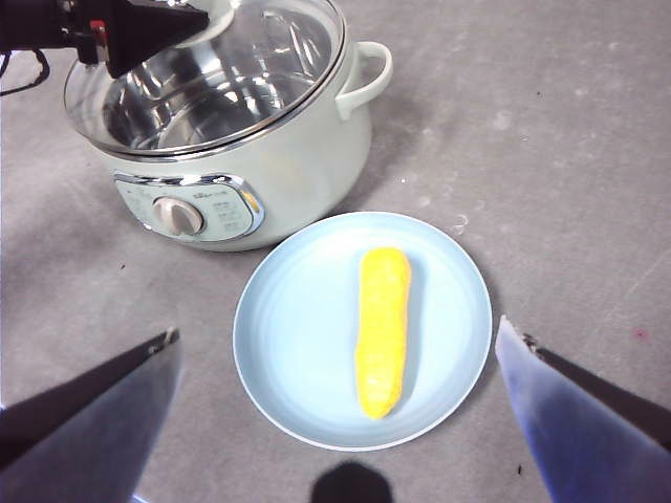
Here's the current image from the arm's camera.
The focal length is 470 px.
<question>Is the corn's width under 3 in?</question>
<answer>yes</answer>
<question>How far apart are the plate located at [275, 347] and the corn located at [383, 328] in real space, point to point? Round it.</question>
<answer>~4 in</answer>
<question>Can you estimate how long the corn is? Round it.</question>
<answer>Estimated 5 in.</answer>
